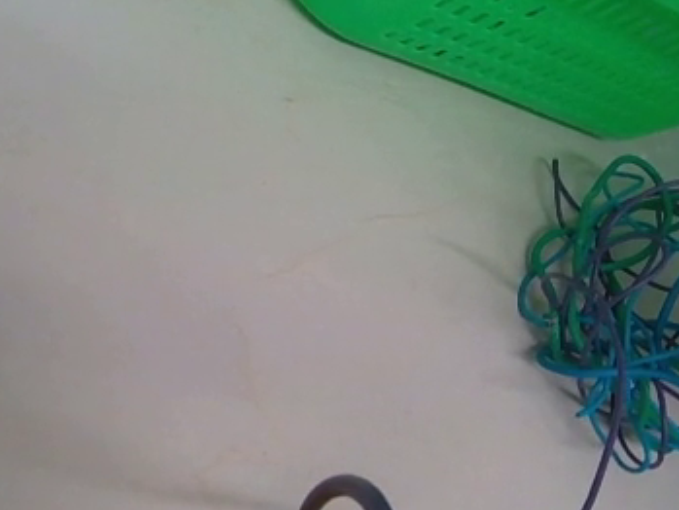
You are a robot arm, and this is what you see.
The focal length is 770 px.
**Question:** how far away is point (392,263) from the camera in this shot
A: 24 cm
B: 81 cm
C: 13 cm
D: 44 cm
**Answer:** A

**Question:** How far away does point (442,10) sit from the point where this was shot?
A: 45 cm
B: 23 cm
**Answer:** B

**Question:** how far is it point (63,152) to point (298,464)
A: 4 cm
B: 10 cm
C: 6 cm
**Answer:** B

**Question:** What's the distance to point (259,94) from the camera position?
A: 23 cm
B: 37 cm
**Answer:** A

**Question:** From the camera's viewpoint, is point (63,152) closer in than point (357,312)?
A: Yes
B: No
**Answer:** A

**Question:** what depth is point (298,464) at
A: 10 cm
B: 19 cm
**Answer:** B

